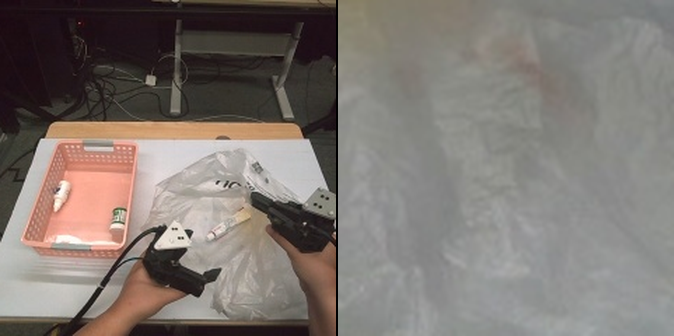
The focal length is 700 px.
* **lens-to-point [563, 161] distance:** 219 mm
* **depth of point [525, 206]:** 207 mm
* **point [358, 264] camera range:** 182 mm
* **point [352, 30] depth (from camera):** 222 mm
